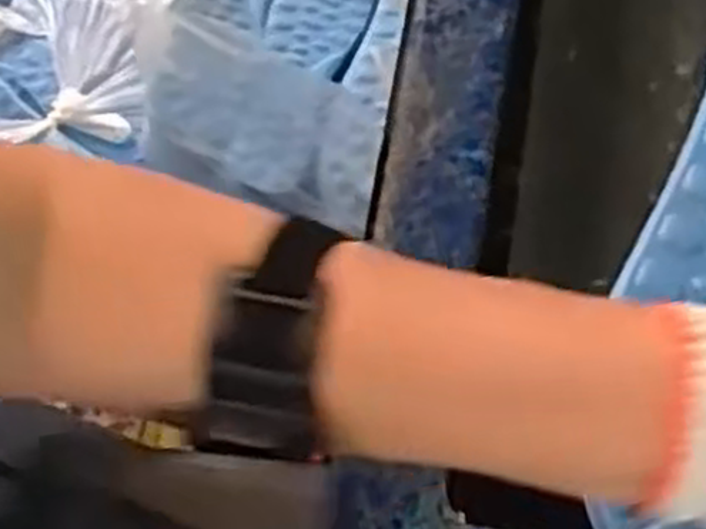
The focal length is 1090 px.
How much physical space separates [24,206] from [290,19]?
22.60 inches

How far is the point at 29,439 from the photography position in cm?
52.3

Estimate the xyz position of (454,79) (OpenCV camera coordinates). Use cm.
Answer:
(4.2, -7.8, 45.4)

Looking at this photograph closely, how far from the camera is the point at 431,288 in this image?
1.094 ft

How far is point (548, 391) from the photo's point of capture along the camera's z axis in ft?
1.033

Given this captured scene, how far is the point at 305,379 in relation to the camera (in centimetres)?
32.7

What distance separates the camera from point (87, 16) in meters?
1.011

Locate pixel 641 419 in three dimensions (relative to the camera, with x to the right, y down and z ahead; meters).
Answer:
(0.078, 0.042, 0.310)

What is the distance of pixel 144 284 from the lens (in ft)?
1.094

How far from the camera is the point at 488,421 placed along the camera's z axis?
325 millimetres

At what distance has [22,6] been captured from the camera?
1013 mm

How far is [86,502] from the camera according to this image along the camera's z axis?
1.693ft

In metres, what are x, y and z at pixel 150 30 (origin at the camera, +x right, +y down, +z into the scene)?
(-0.160, -0.184, 0.841)
